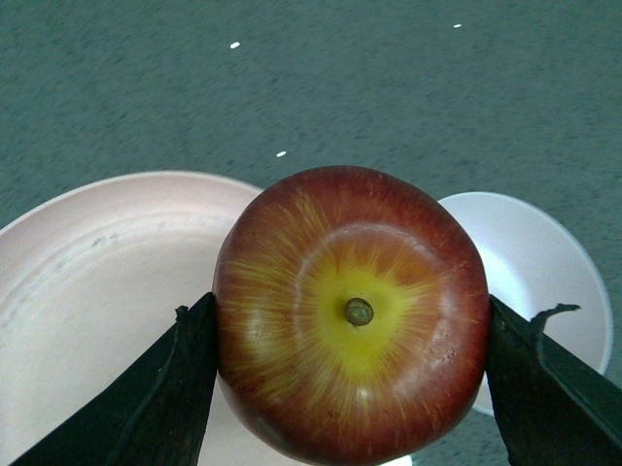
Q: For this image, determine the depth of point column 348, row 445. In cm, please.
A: 8.2 cm
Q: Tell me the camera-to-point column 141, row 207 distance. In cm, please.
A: 22.0 cm
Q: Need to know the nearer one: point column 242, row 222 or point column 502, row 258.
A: Point column 242, row 222
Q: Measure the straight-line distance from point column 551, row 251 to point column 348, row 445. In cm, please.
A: 19.1 cm
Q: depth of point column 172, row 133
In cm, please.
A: 26.5 cm
